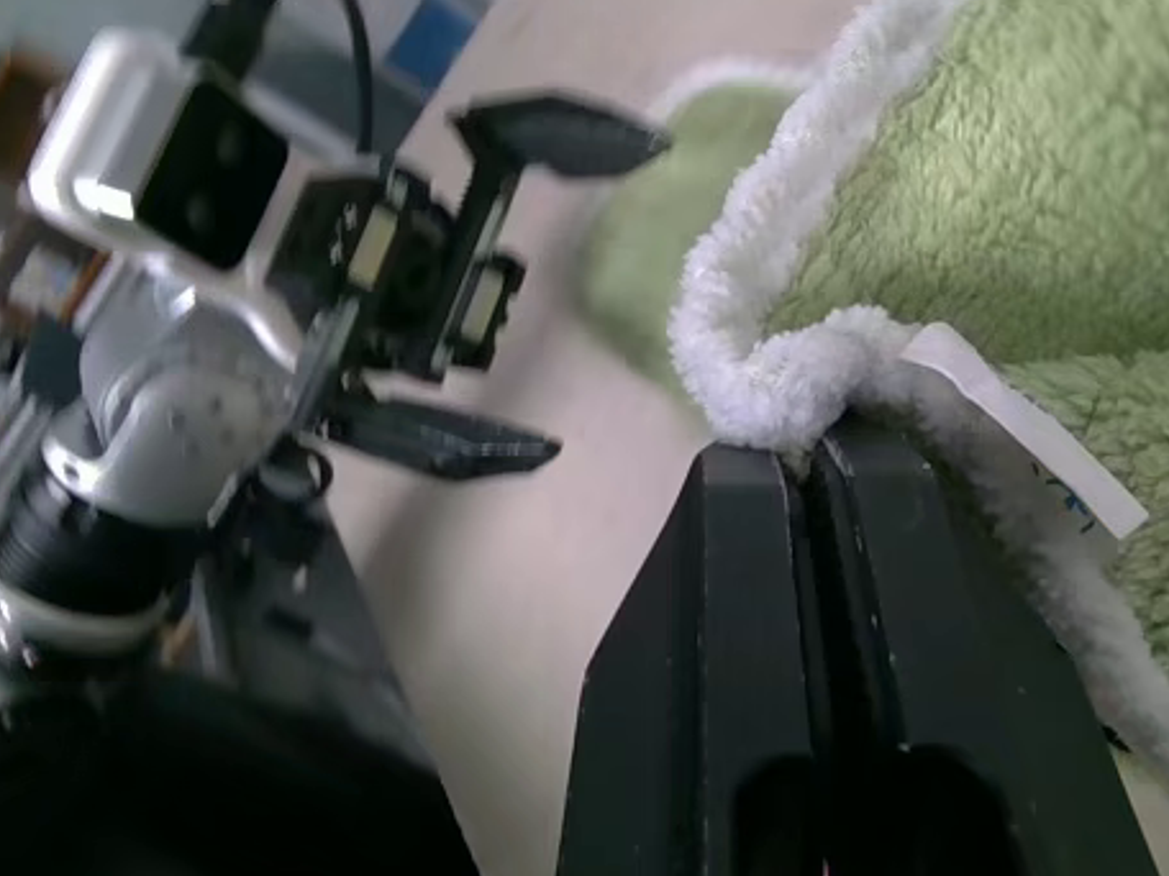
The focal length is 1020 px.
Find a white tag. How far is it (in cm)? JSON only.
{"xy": [939, 347], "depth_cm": 8.5}
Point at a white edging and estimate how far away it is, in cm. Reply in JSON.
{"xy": [767, 393], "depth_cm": 8.2}
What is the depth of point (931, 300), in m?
0.10
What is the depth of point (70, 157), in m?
0.23
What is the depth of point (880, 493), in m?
0.07
